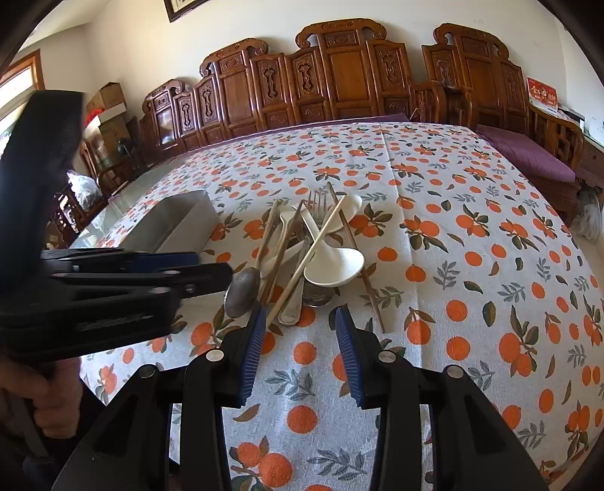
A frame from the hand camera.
**How far does point 362,119 lie from the point of view of this shot, in millimetres? Reply in plain English.**
The depth is 1037 millimeters.

**From where this photo was taken, how far away is point 346,201, in millimetres? Reply in plain English.**
274 millimeters.

**Please compare point 268,190 and point 185,85 and say which is nearer to the camera. Reply in plain English.**
Point 268,190.

